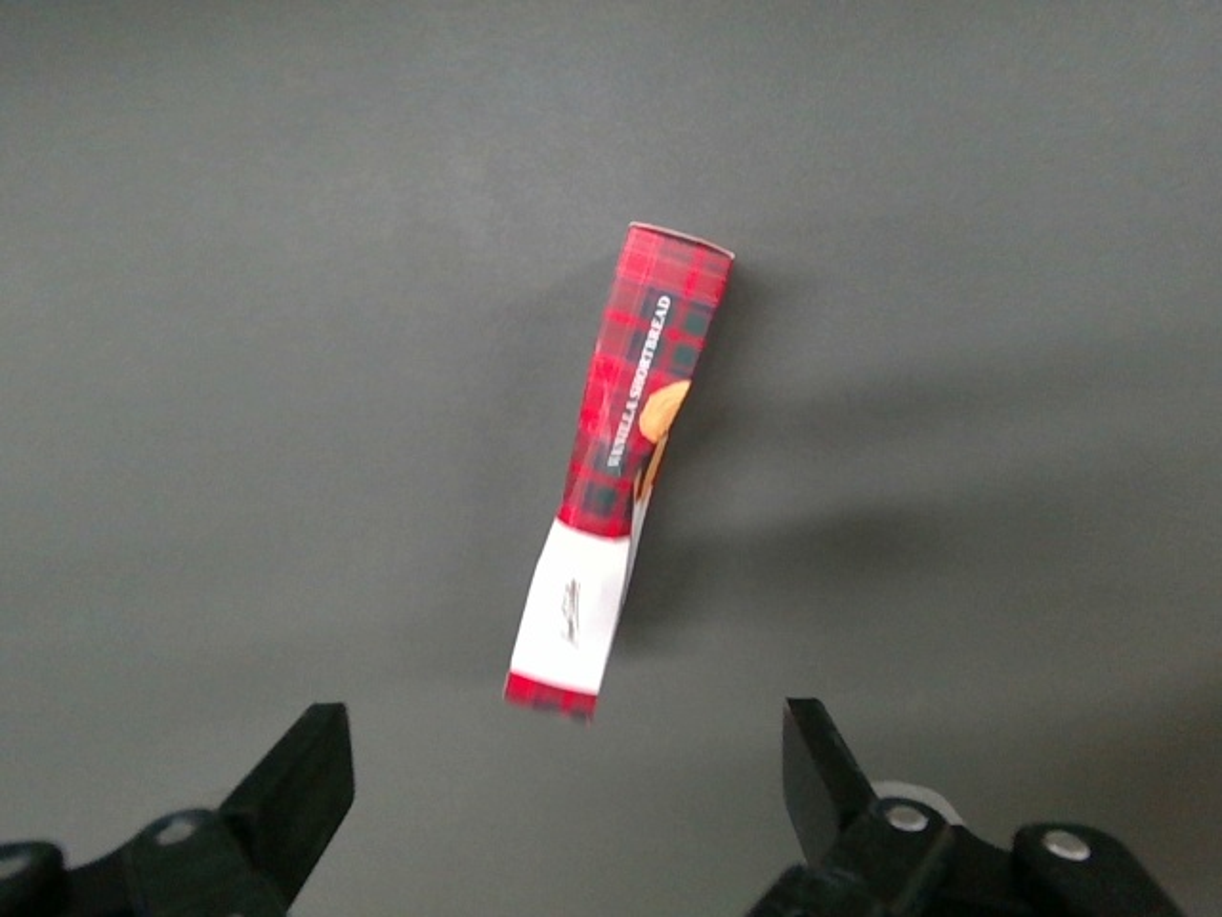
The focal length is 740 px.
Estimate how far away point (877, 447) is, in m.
0.38
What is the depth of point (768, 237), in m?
0.36
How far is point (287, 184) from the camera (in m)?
0.37
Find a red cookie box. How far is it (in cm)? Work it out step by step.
Pixel: (625, 459)
Edges: (537, 707), (683, 236)
Size in the image = √((683 - 537)² + (707 - 236)²) = 493 px
Real size ≈ 20.9 cm
Depth = focal length · real size / size in the image = 740 · 20.9 / 493 = 31.4 cm
